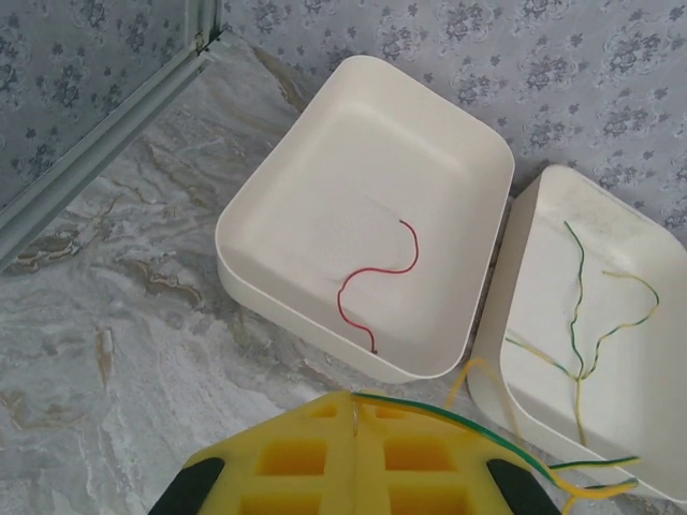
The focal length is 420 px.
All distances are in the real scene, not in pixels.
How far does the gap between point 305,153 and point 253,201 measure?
11.8 centimetres

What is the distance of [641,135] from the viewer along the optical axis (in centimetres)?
51.5

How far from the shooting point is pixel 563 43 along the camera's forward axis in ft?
1.532

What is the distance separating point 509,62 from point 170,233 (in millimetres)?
438

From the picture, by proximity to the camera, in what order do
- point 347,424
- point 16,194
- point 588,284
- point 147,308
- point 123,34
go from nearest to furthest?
point 347,424
point 147,308
point 16,194
point 123,34
point 588,284

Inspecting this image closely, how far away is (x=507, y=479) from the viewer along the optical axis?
5.8cm

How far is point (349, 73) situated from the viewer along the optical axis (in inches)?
20.88

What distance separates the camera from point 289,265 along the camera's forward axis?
0.454 metres

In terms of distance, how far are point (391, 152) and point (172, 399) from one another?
402 mm

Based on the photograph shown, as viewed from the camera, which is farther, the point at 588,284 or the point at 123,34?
the point at 588,284

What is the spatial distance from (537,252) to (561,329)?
0.365ft

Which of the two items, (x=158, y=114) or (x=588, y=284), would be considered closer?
(x=158, y=114)

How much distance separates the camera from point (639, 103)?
1.599ft

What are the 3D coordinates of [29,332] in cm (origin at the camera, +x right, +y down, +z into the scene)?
(-26.8, 6.2, 35.0)

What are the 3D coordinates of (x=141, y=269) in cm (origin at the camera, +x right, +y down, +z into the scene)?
(-19.9, 1.1, 40.2)

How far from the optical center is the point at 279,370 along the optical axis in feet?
1.328

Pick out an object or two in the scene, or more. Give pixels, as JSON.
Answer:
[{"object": "thin green-and-yellow strand", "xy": [483, 430]}]

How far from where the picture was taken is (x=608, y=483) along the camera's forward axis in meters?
0.445
